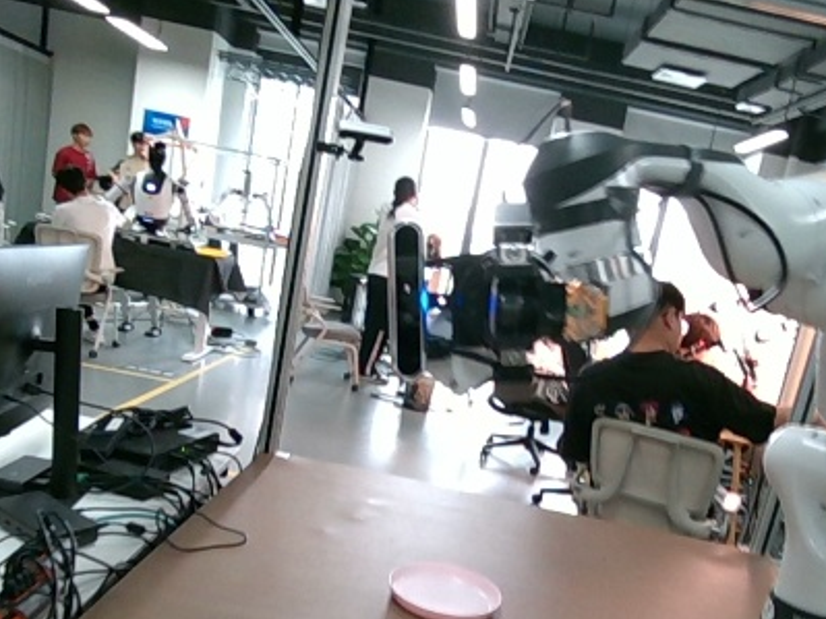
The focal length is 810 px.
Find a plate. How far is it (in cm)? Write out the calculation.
Pixel: (448, 595)
Edges: (393, 584), (499, 602)
Size in pixels = √((499 − 393)² + (602 − 584)²) = 108 px
Actual size ≈ 17.1 cm
Depth = focal length × actual size ÷ size in pixels = 810 × 17.1 ÷ 108 = 128.3 cm
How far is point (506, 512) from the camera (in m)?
1.800
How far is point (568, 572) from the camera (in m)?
1.517
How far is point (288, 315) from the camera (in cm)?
174.7
